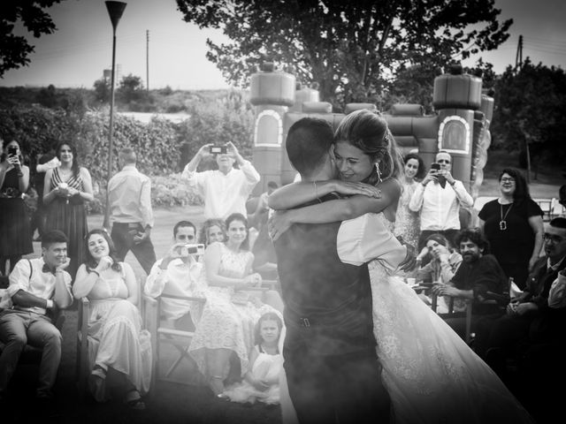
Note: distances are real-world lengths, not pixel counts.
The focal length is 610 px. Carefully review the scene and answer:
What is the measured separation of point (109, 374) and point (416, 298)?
213 centimetres

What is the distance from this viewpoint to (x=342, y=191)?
1734 millimetres

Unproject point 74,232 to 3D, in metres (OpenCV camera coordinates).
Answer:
(-1.84, 0.18, 5.37)

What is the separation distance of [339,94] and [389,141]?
15.1 meters

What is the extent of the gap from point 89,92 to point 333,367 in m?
19.7

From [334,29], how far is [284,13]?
4.50 feet

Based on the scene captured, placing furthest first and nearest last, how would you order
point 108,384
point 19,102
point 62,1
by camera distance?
point 19,102, point 62,1, point 108,384

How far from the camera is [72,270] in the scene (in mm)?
5406

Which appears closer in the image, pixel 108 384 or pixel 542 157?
pixel 108 384

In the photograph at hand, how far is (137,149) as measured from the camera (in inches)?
587

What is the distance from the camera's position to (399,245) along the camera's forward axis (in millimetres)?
1742

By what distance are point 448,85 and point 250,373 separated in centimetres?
561

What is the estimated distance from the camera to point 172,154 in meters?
16.2

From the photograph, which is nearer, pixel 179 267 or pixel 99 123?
pixel 179 267

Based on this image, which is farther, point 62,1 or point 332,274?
point 62,1

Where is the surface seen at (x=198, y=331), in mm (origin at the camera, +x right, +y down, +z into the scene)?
(-496, 704, 3578)

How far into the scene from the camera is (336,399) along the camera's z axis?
1754mm

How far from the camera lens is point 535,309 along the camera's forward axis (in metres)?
3.26

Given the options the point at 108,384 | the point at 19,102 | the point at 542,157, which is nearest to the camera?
the point at 108,384

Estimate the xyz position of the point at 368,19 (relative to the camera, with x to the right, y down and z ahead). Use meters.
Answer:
(2.18, -4.92, 15.58)

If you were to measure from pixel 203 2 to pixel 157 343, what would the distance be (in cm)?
1392

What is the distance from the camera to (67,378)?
365 centimetres

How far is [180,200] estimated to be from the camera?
47.6 feet
